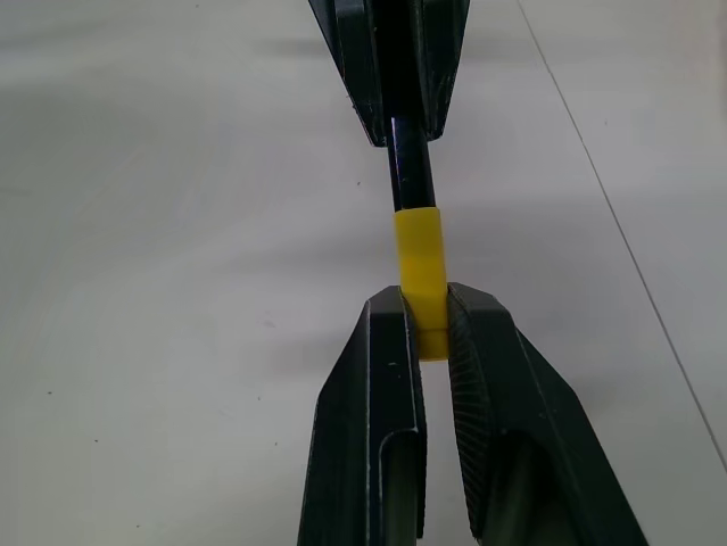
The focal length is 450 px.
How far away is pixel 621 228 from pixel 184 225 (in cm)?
23.5

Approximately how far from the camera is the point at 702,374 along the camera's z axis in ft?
0.75

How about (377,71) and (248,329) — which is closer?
(377,71)

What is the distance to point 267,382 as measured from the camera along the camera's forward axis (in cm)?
17.7

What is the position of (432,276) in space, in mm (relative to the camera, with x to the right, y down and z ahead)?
(14, 1, 93)

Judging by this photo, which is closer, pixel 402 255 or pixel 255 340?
pixel 402 255

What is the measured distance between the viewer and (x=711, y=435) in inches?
8.45

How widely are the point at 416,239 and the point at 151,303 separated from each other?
132 mm

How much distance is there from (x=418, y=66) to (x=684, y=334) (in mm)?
223

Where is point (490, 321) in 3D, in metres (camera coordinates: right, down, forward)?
(0.021, 0.008, 0.075)

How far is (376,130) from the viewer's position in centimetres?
9.8

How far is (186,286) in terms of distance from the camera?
0.610 feet

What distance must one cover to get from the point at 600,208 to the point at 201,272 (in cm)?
22.0

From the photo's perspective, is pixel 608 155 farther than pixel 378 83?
Yes

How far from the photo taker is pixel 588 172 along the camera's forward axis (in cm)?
26.9

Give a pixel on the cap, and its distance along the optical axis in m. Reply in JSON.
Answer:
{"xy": [419, 279], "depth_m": 0.093}

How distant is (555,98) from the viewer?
0.29m

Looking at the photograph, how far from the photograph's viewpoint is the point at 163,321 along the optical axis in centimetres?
17.8
